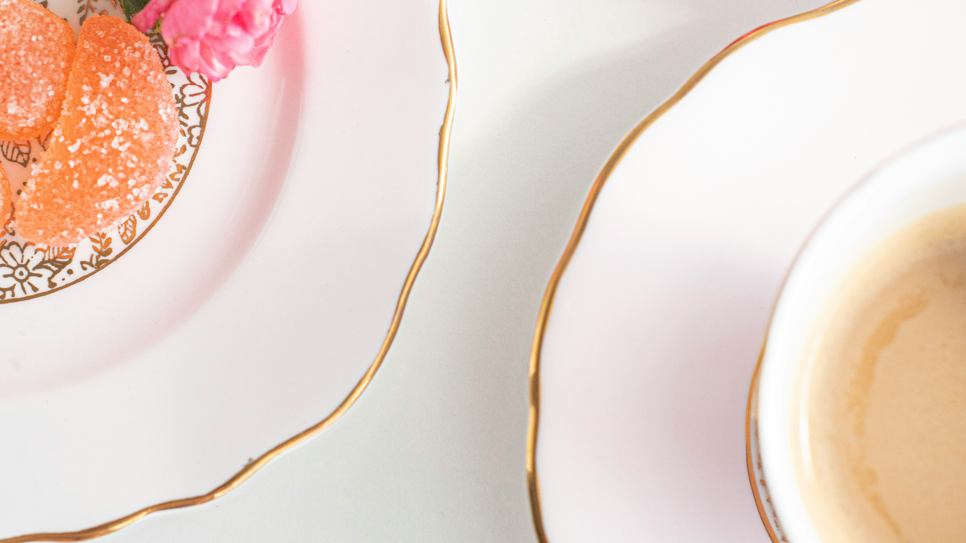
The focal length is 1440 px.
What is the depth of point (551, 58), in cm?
25.8
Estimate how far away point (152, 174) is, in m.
0.241
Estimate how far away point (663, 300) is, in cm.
23.7
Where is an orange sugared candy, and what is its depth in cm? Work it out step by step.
Location: (101, 139)
Edges: (61, 245), (142, 35)
Apparent span = √((142 − 61)² + (245 − 35)²) = 225 px
Real span ≈ 3.8 cm
Depth = focal length × real span / apparent span = 1440 × 3.8 / 225 = 24.3 cm
